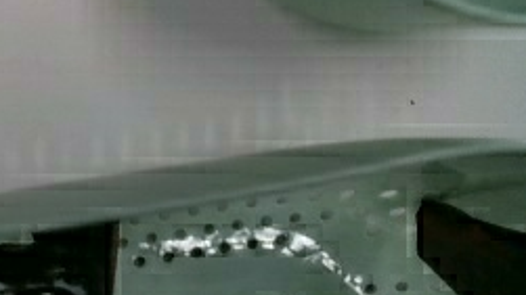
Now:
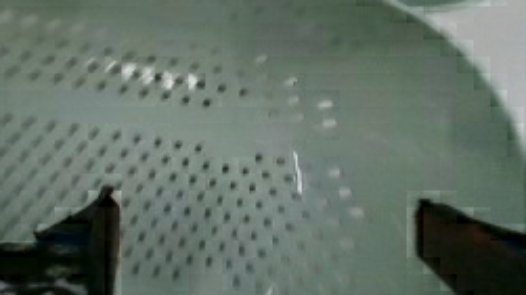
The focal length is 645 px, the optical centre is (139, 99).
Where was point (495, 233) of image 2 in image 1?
on the gripper
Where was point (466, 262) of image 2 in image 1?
on the gripper
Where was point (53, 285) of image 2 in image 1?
on the gripper
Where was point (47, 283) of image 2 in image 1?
on the gripper
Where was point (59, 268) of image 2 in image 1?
on the gripper
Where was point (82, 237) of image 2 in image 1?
on the gripper
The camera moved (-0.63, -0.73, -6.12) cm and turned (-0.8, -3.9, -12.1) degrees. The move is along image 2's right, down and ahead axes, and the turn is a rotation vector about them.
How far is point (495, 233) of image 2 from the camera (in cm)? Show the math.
Same point in image 1: it moves with the camera, so can't triangulate
Depth ~ 13.8 cm
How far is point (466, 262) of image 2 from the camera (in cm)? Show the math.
Same point in image 1: it moves with the camera, so can't triangulate
Depth ~ 14.7 cm
